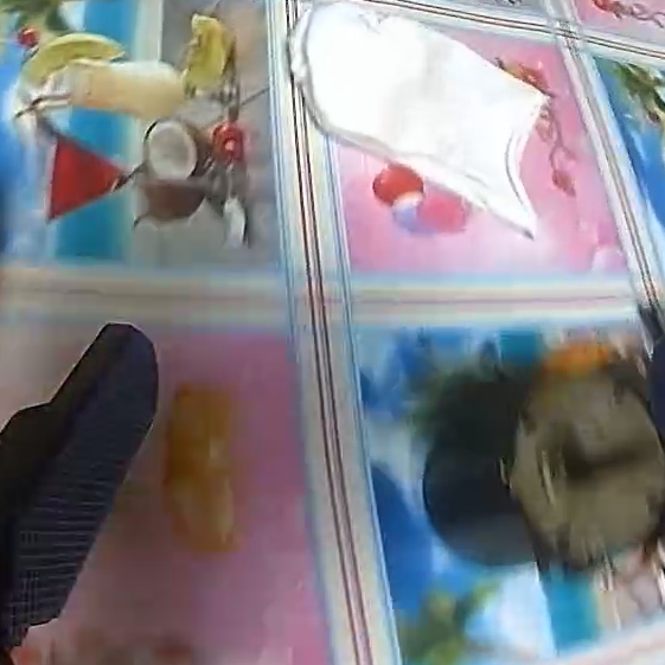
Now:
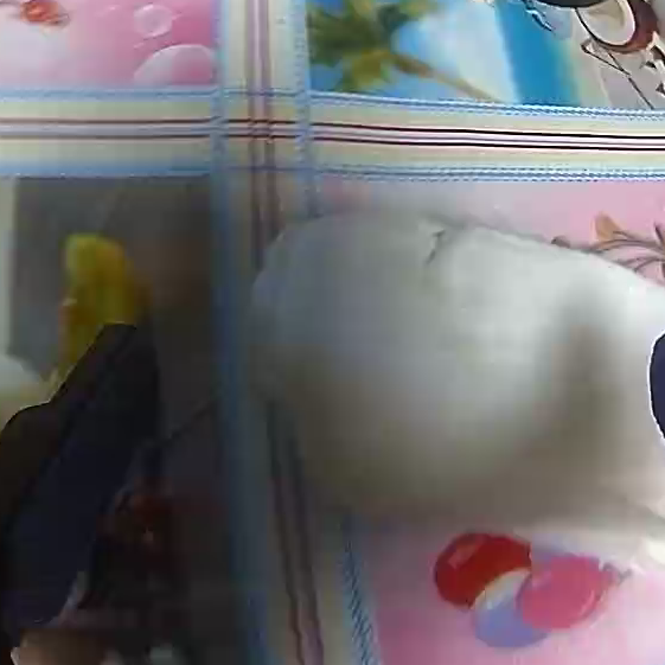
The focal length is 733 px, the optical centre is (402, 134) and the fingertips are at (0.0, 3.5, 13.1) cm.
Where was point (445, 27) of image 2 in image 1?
out of view
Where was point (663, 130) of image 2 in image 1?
[506, 17]
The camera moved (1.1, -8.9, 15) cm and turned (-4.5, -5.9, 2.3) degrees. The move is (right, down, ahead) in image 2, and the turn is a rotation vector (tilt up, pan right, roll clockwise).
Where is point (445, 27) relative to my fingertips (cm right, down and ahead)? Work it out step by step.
Same point in image 1: out of view, so can't triangulate
Depth by eye ≈ 19.6 cm
Right of the camera = (x − centre x) × depth ÷ focal length = (445 − 402) × 19.6 ÷ 733 = 1.1 cm
Down from the camera = (y − centre y) × depth ÷ focal length = (27 − 134) × 19.6 ÷ 733 = -2.9 cm
From the fingertips = (right, down, depth) − fingertips = (1.1, -2.9, 19.6) − (0.0, 3.5, 13.1) = (1.1, -6.4, 6.5) cm
Between the fingers? no
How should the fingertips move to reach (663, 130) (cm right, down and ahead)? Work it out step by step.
Same point in image 1: (506, 17)
Lens distortion: small
Corrected for the turn = (506, 17) rotated by (4.5, 5.9, -2.3) degrees = (581, -52)
Parallax in y = -52 − 130 = -182 px
Pixels from centre = -52 − 134 = -186 px
Depth = (focal length × move down − pixels from centre × move ahead) ÷ parallax = (733 × (-8.9) − (-186) × 15) ÷ (-182) = (-6523.7 − (-2790)) ÷ (-182) = -3733.7 ÷ (-182) = 20.5 cm
Right of the camera ≈ 7.6 cm
Down from the camera ≈ -0.1 cm
From the fingertips = (right, down, depth) − fingertips = (7.6, -0.1, 20.5) − (0.0, 3.5, 13.1) = (7.6, -3.6, 7.4) cm
Between the fingers? no
